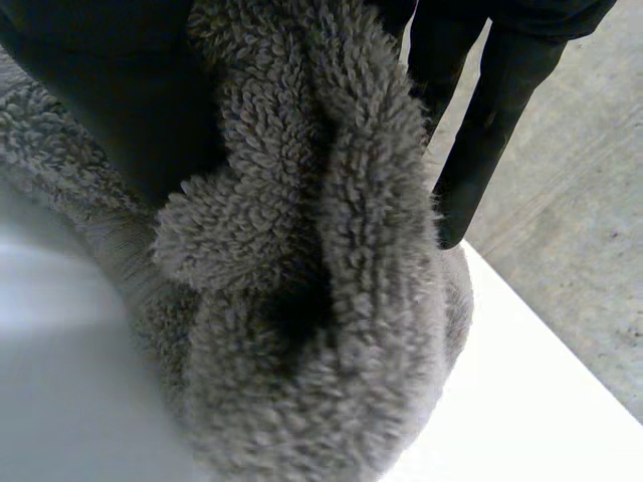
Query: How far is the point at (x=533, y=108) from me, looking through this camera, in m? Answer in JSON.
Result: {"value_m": 0.601}
